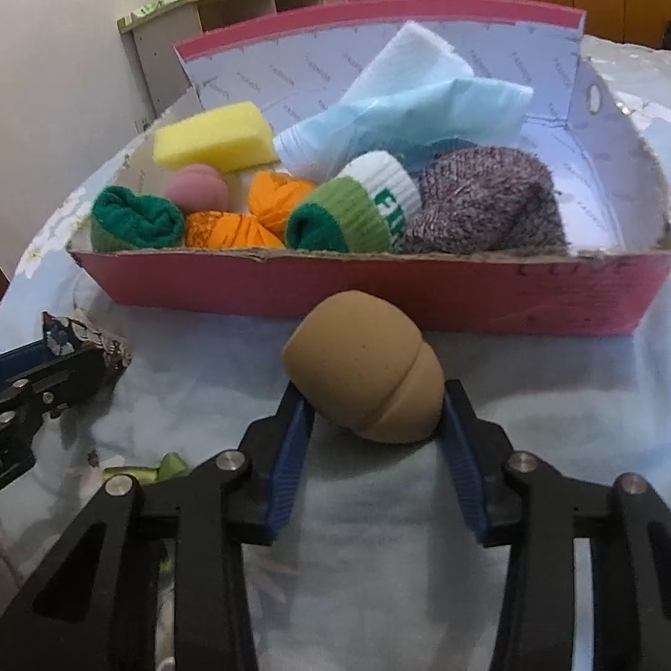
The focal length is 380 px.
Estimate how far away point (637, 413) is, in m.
0.107
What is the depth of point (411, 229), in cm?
14.1
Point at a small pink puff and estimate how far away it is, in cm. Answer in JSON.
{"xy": [195, 189], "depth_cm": 18.1}
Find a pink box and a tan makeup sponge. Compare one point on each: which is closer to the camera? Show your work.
Pink box: at (292, 63), depth: about 22.2 cm
Tan makeup sponge: at (355, 358), depth: about 10.3 cm
Compare the depths: 10.3 < 22.2
Closer to the camera: tan makeup sponge
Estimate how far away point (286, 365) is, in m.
0.111
